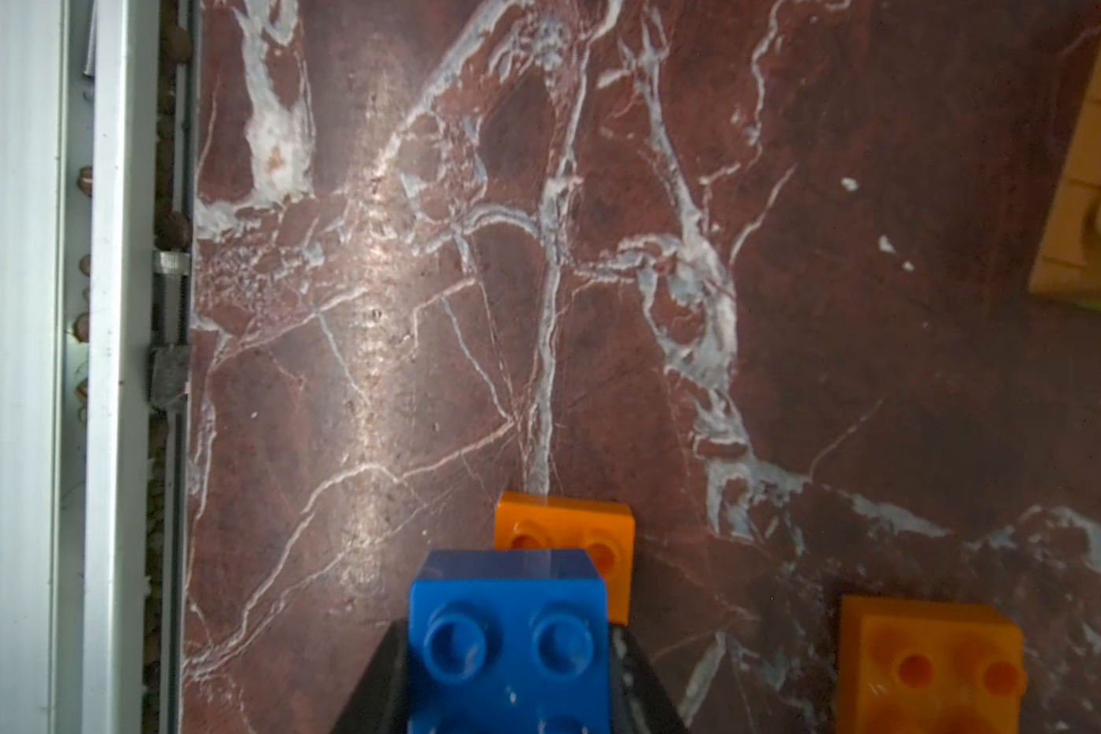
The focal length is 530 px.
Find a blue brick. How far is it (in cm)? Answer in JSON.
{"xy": [509, 726], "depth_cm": 8.1}
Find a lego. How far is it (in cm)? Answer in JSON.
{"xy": [930, 660], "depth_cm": 10.9}
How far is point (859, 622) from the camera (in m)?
0.116
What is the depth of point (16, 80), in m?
0.143
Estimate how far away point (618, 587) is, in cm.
12.0
